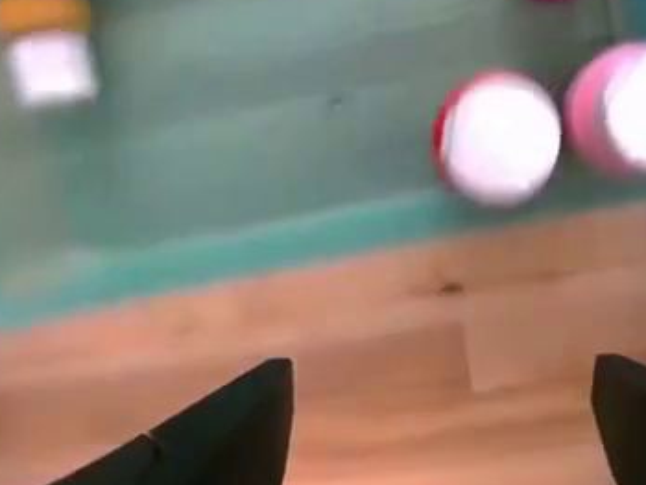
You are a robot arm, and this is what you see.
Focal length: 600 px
Query: Hey, how wide's the white cap at pixel (x=50, y=63)? Roughly is fine.
Result: 0.03 m
Query: From this vantage point, how far off is the white cap at pixel (x=50, y=63)?
A. 1.73 m
B. 0.22 m
C. 0.87 m
D. 0.44 m
Result: B
